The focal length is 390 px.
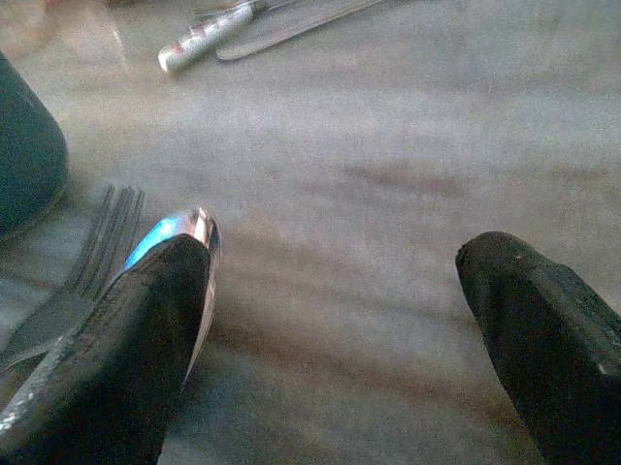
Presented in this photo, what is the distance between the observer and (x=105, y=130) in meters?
0.210

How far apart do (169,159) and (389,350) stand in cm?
13.3

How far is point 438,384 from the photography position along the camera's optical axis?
9.6cm

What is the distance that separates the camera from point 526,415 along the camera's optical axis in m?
0.074

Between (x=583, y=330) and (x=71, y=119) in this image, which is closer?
(x=583, y=330)

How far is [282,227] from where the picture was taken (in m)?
0.139

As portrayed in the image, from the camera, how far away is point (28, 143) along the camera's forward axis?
0.152 metres

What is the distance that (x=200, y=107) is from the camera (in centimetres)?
20.7

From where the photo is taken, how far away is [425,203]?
0.438 feet

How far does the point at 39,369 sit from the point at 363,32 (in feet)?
0.742

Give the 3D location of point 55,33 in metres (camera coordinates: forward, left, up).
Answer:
(0.334, 0.219, 0.168)

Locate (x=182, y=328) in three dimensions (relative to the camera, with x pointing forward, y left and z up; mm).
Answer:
(79, 26, -21)

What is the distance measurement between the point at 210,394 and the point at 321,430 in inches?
1.26

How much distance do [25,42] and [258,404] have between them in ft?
1.186

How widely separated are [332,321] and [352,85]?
0.411 ft

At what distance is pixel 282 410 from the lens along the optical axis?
9.9 cm

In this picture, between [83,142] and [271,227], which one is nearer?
[271,227]

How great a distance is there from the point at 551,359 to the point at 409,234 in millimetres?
64

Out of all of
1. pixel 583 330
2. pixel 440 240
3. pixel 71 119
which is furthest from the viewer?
pixel 71 119

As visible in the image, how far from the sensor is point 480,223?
0.124 m

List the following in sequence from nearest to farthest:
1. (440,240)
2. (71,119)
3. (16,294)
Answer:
(440,240) < (16,294) < (71,119)

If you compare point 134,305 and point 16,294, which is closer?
point 134,305

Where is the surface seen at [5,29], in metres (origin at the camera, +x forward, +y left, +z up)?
(0.304, 0.238, 0.156)
